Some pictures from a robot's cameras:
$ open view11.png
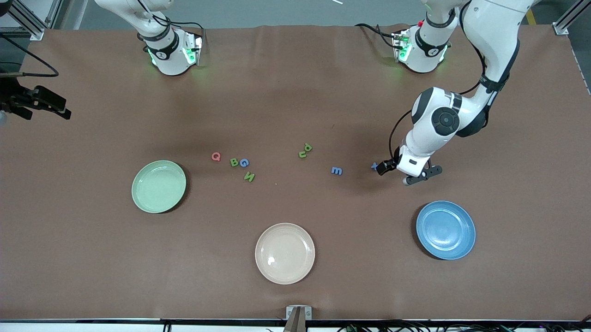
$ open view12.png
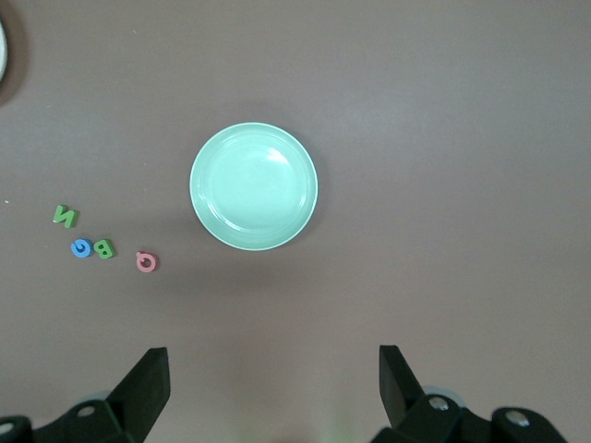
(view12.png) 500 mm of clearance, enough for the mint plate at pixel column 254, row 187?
yes
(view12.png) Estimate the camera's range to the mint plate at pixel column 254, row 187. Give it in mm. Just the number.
573
